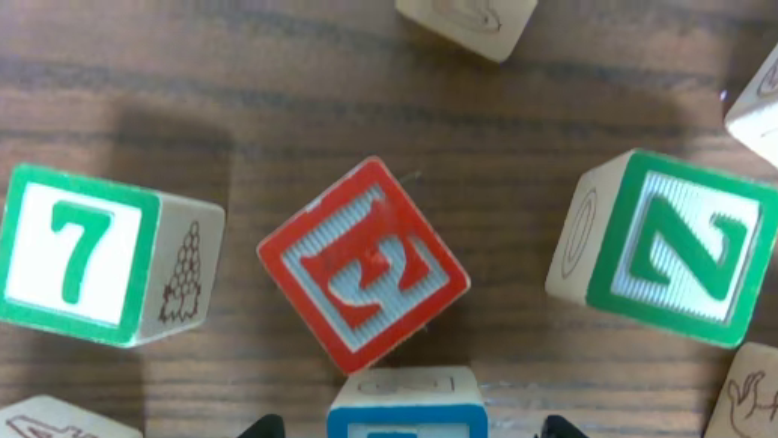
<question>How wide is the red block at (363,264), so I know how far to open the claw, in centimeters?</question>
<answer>2.9 cm.</answer>
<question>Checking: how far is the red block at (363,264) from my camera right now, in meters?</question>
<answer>0.088 m.</answer>
